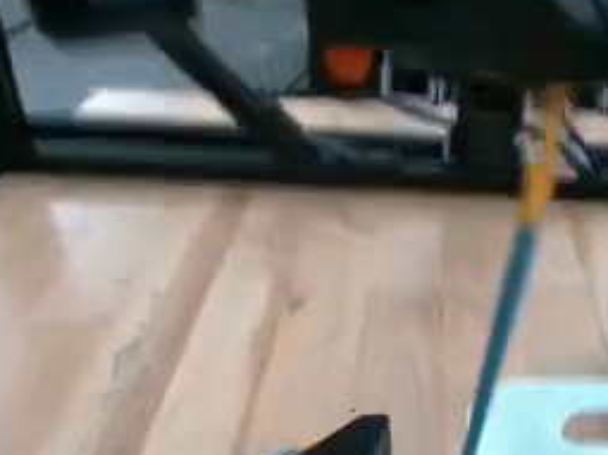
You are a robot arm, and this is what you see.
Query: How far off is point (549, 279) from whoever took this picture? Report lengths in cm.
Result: 48.1
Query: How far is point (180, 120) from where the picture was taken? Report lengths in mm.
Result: 671
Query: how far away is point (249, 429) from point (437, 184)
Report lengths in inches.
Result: 10.9
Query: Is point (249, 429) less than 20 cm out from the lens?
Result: no
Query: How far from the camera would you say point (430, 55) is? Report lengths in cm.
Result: 13.7
